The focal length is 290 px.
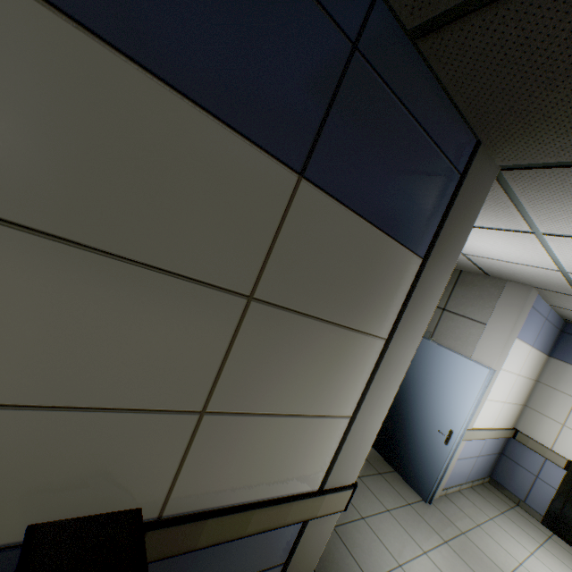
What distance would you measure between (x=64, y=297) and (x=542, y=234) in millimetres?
3118

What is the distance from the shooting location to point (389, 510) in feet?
11.5

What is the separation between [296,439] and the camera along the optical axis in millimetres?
1484

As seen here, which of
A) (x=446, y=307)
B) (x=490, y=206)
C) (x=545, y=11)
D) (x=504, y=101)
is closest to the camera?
(x=545, y=11)

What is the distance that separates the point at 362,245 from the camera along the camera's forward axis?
1343 mm

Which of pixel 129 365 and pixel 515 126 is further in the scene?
pixel 515 126

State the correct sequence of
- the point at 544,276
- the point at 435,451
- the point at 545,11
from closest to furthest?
1. the point at 545,11
2. the point at 544,276
3. the point at 435,451

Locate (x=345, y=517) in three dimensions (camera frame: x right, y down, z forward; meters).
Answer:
(0.65, 2.52, 3.12)

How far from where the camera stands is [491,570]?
127 inches

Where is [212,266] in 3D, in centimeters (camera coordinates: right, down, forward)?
(-26, -7, 100)

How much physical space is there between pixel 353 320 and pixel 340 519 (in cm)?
283

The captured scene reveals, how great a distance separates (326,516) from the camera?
70.5 inches

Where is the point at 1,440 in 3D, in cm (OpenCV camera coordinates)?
(-82, 44, 82)

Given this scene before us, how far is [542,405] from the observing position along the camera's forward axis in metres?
5.10

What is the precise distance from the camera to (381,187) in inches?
51.3

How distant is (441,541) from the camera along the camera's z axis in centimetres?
336

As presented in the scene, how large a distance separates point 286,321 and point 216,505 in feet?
3.04

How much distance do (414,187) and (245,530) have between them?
187 cm

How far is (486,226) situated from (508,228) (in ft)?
0.58

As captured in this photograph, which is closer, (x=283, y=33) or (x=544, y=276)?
(x=283, y=33)

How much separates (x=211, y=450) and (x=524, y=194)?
2.35 meters

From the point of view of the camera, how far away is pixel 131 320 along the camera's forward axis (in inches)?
35.9

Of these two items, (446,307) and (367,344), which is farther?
(446,307)
